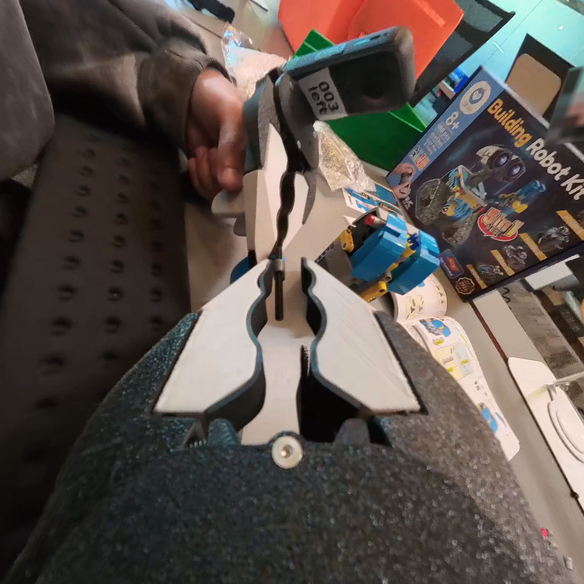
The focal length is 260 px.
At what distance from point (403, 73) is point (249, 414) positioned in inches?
8.58

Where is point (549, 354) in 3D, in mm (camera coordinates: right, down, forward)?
(2452, 590, 2487)

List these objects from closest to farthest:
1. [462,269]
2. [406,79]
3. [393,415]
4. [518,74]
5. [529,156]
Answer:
[393,415]
[406,79]
[529,156]
[462,269]
[518,74]

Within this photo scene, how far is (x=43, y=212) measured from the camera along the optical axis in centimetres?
16.6

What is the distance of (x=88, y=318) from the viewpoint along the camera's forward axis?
0.15 m

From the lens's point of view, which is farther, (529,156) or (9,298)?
(529,156)

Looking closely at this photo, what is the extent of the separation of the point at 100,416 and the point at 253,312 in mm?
51

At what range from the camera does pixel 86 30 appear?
19.3 cm

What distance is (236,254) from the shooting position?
25.9cm

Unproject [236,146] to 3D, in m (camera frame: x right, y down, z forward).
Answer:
(-0.040, -0.105, 0.183)

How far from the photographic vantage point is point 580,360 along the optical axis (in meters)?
2.81

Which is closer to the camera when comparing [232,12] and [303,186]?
[303,186]

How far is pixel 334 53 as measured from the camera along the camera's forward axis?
0.580ft

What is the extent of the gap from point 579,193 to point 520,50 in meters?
1.95

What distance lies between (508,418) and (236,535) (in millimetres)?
460

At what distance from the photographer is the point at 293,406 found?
0.21 meters

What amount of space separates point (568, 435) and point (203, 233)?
592 mm

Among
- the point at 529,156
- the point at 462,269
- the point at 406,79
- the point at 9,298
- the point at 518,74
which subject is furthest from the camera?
the point at 518,74

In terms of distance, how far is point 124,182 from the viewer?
0.682ft

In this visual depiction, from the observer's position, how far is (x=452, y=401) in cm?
6.6

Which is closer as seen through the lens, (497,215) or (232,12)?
(497,215)

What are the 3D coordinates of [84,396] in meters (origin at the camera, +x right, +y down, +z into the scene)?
(-0.108, 0.054, 0.134)

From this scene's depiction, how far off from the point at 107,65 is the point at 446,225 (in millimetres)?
522
